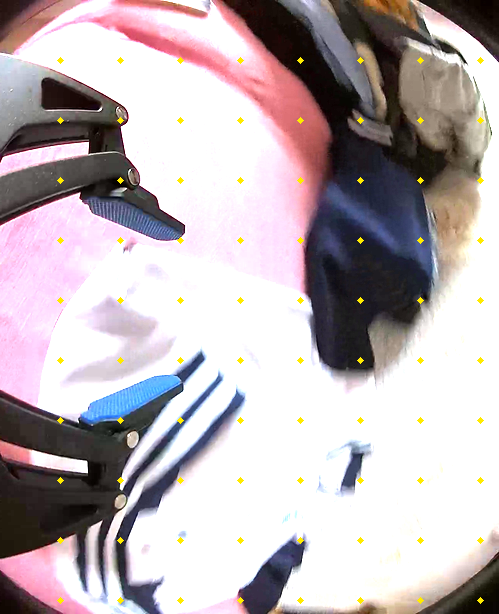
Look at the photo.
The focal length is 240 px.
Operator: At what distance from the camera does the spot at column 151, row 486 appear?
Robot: about 155 mm
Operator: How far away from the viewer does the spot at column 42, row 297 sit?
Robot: about 113 mm
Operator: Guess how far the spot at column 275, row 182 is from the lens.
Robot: about 246 mm
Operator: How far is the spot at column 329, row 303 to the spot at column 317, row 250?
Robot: about 74 mm
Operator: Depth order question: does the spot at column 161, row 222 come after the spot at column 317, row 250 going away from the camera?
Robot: no
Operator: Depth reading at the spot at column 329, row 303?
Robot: about 296 mm
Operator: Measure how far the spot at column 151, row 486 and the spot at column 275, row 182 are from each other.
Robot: about 339 mm
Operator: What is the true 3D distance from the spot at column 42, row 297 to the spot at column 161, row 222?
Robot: about 105 mm
